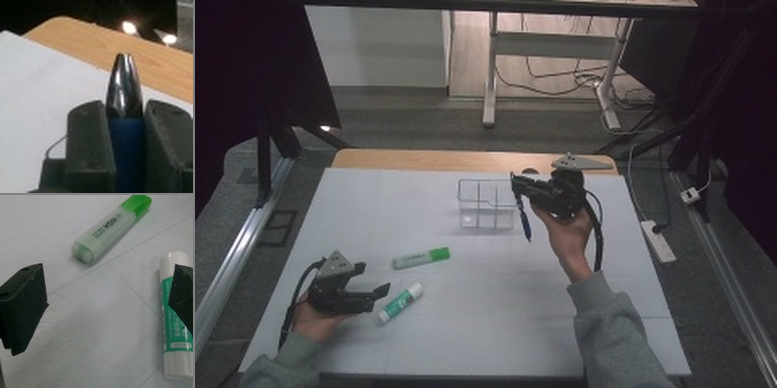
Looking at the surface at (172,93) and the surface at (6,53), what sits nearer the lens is the surface at (172,93).
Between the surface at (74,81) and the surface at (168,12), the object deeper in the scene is the surface at (168,12).
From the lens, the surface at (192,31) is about 178 centimetres away.
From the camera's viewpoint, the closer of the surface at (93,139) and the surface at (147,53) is the surface at (93,139).
